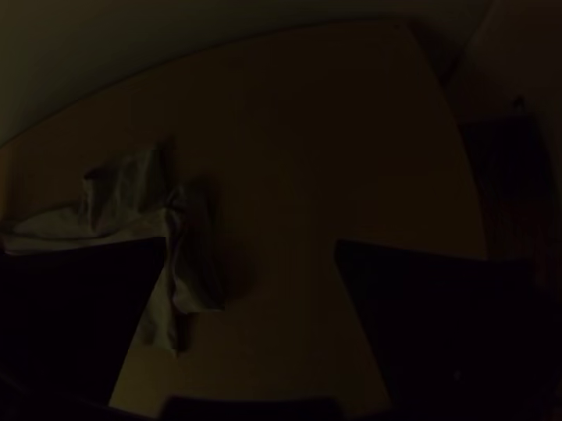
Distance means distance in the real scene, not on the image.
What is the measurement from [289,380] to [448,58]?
771 millimetres

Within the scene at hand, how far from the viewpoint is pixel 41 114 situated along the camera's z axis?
41.6 cm

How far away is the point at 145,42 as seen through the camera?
13.46 inches

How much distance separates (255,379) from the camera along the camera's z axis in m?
0.305

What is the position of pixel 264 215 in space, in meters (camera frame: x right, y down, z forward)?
(-0.020, 0.006, 0.330)

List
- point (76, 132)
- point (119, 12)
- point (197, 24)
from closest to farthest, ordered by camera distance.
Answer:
point (119, 12)
point (197, 24)
point (76, 132)

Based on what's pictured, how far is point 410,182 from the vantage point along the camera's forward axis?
31.4 cm

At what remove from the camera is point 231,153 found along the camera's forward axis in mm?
345

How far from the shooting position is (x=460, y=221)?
299 mm

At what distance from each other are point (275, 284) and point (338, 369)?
14.3 cm

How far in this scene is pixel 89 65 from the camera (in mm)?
343

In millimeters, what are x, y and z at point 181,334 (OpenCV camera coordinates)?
(-130, 174, 322)

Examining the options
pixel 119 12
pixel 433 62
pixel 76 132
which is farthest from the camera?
pixel 433 62

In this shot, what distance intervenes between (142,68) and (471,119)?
4.037 feet

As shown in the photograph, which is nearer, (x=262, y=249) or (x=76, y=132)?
(x=262, y=249)

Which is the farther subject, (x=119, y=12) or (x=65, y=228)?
(x=65, y=228)

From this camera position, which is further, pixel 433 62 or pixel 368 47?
pixel 433 62

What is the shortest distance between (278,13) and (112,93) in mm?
335

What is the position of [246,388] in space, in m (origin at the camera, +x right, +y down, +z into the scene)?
(-0.039, 0.245, 0.304)

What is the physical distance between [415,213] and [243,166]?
0.229 meters

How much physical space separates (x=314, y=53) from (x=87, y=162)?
1.385ft

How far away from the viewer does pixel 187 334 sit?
0.321 m

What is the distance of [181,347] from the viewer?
320 mm
